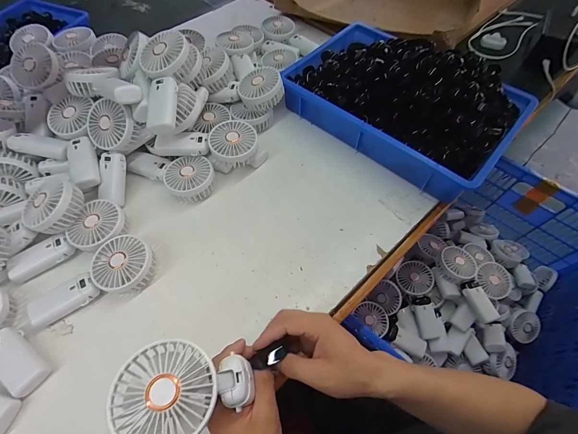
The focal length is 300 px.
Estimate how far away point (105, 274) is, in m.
0.432
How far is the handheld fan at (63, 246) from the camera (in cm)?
49.3
